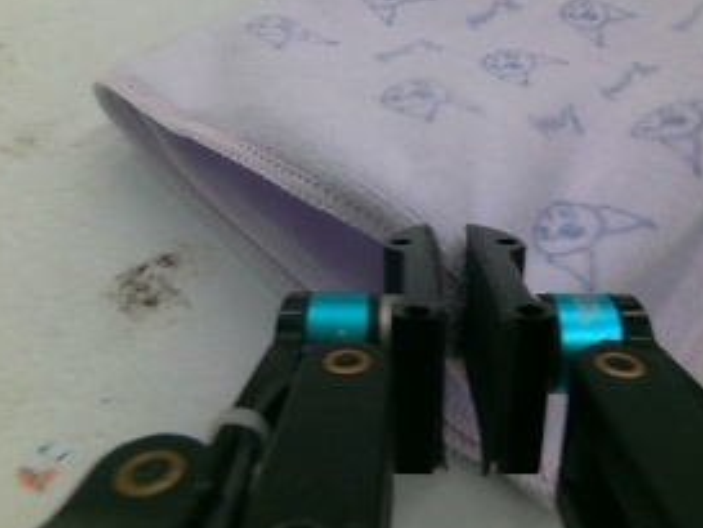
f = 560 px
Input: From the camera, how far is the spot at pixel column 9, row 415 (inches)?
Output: 5.6 inches
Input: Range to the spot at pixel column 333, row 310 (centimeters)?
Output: 8.6 centimeters
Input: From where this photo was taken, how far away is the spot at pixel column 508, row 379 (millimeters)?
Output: 80 millimeters
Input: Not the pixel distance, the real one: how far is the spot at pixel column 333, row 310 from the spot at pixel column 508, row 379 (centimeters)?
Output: 2.8 centimeters
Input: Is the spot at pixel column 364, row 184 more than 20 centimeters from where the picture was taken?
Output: Nope
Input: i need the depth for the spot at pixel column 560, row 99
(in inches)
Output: 7.0 inches
